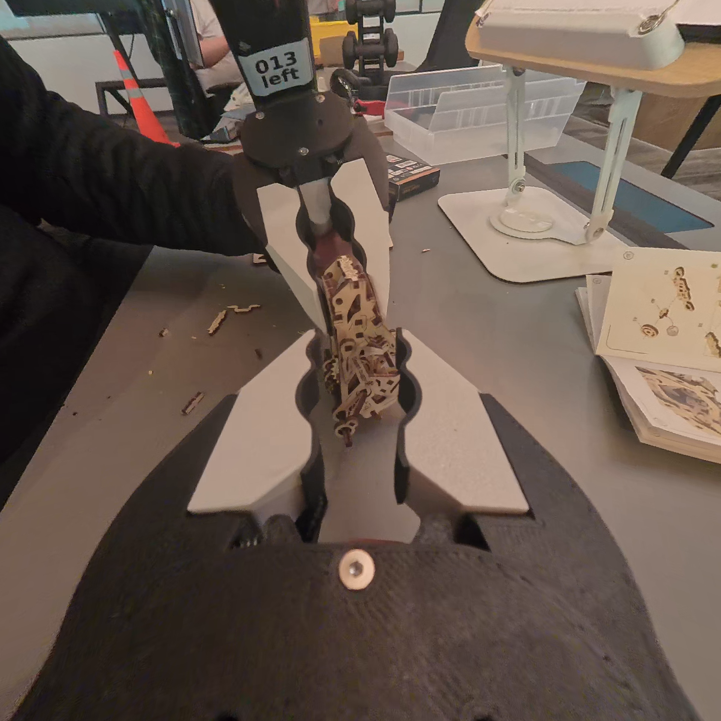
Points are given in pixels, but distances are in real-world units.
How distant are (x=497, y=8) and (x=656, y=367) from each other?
391 millimetres

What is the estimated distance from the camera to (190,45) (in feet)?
4.53

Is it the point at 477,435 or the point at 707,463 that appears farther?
the point at 707,463

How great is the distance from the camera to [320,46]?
1.34m

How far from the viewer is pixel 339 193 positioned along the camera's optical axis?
0.601 ft

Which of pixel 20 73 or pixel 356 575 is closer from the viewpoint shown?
pixel 356 575

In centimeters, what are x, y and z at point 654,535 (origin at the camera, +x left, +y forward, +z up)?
(-15.8, 16.2, -9.4)

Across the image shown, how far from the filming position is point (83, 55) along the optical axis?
3.19m

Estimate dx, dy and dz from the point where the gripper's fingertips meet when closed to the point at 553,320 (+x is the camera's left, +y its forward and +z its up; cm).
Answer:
(-17.4, 12.2, 2.2)

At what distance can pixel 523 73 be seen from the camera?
32.0cm

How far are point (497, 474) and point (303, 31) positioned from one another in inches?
8.90

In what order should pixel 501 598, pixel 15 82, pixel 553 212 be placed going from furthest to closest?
pixel 553 212, pixel 15 82, pixel 501 598

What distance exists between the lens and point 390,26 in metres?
3.70

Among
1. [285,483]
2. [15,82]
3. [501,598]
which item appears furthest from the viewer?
[15,82]

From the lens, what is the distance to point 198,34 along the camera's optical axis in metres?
1.40

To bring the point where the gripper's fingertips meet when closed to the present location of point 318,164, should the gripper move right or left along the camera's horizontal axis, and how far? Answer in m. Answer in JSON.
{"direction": "left", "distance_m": 0.028}

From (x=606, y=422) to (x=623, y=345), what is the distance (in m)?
0.07

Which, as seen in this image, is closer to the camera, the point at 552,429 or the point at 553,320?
the point at 552,429

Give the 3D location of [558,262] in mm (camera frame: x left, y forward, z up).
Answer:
(-214, 327, 106)

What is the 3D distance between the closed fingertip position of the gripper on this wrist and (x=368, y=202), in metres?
0.08

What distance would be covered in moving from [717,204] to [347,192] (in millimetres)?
547

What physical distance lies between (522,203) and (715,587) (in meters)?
0.42

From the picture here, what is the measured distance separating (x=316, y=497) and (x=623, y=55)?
349 mm

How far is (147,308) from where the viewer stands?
0.31 metres

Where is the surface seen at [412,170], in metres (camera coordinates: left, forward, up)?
(-0.080, 0.465, 0.292)

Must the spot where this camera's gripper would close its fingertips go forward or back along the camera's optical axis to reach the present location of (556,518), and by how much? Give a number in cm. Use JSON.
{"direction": "back", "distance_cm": 9.1}

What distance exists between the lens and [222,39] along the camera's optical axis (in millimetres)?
1454
